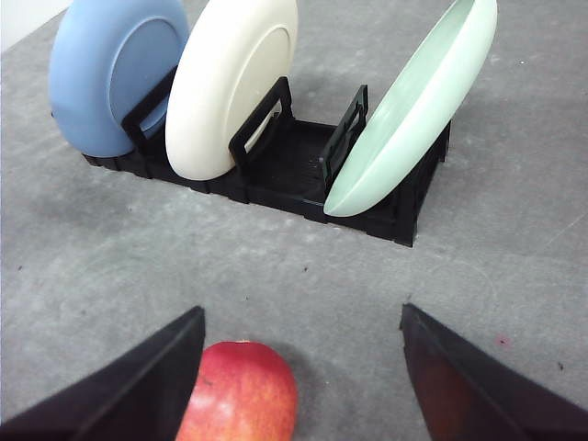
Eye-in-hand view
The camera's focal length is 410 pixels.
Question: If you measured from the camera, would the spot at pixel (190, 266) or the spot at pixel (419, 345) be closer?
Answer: the spot at pixel (419, 345)

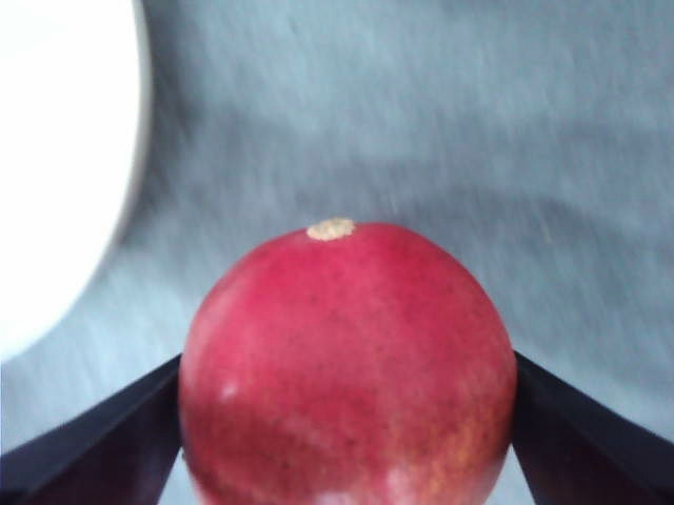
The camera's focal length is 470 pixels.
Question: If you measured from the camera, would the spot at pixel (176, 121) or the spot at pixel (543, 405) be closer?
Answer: the spot at pixel (543, 405)

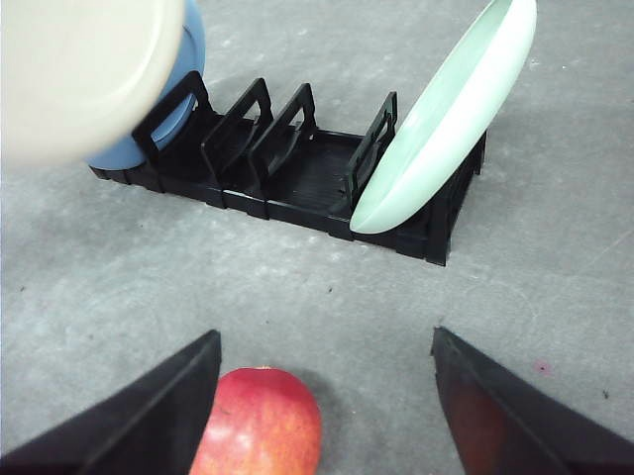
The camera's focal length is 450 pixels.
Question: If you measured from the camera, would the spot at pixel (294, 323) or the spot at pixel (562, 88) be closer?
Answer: the spot at pixel (294, 323)

